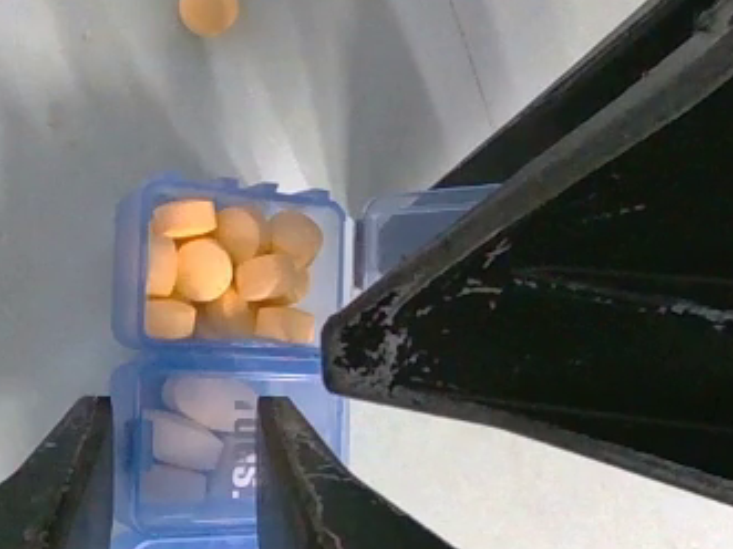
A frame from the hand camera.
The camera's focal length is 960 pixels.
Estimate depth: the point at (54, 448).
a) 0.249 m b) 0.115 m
b
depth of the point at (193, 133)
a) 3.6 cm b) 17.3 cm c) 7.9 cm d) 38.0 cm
b
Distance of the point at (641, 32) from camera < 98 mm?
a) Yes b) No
b
